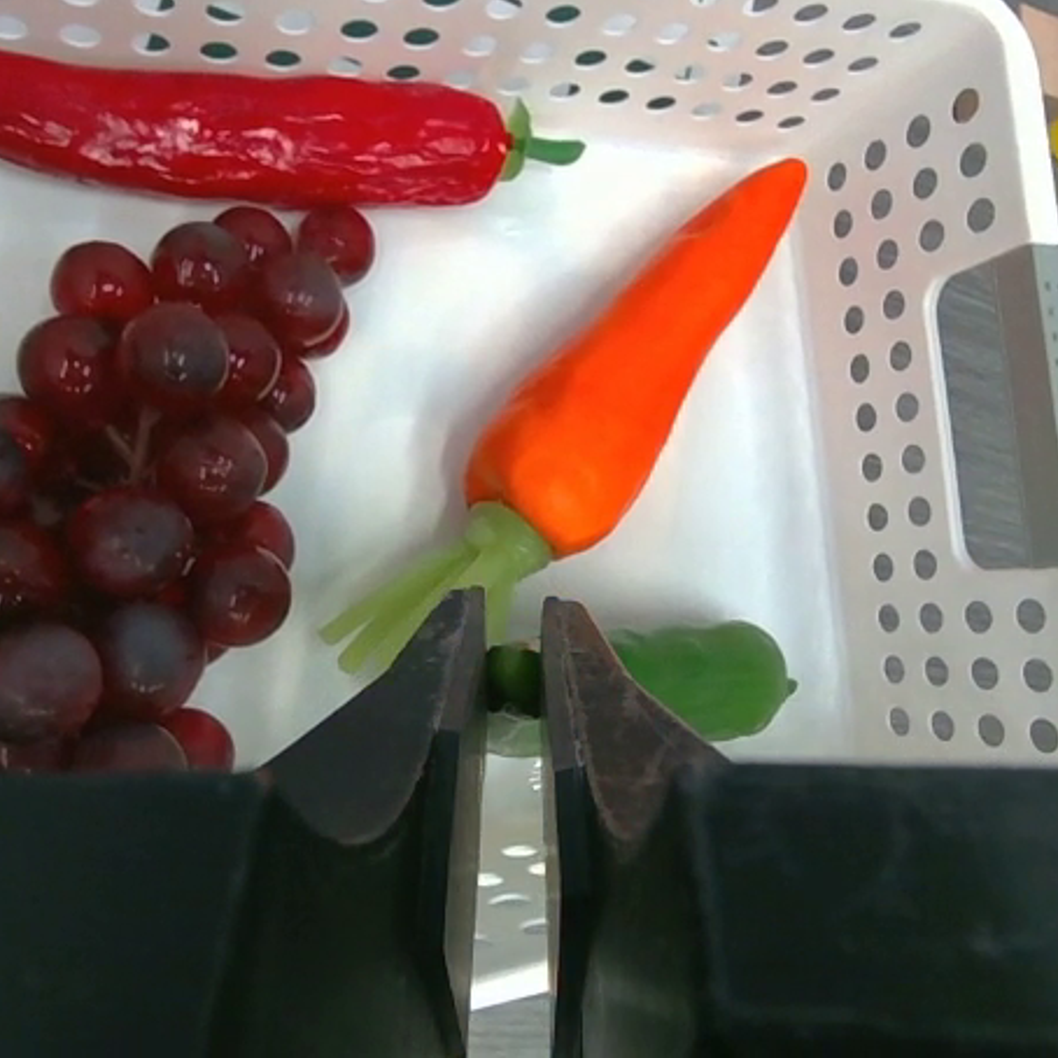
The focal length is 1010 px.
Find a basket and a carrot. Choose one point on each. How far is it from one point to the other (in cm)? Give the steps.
Basket: at (711, 54), depth ≈ 25.8 cm
Carrot: at (569, 446), depth ≈ 23.9 cm
Difference across the image ≈ 10.8 cm
Depth difference = 25.8 − 23.9 = 1.9 cm
Total distance = √(difference across the image² + depth difference²) = √(10.8² + 1.9²) = 11.0 cm
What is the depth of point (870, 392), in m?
0.294
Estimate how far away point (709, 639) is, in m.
0.260
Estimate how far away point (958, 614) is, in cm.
26.9
